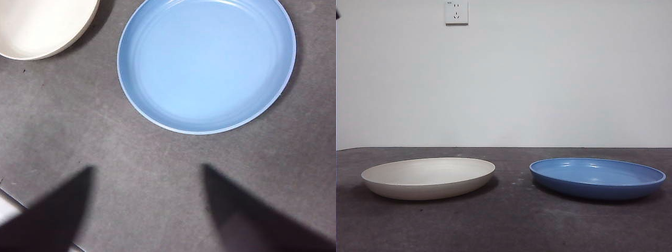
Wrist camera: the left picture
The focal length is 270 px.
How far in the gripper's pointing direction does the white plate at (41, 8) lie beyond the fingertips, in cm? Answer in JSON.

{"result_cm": 33.8}

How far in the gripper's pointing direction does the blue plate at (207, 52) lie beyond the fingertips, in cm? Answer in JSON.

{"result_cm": 23.2}

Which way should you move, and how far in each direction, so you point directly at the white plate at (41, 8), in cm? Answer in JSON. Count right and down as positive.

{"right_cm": -16.0, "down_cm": -6.1}

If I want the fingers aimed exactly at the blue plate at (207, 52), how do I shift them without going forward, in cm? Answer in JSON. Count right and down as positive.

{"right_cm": 7.4, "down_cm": -1.4}

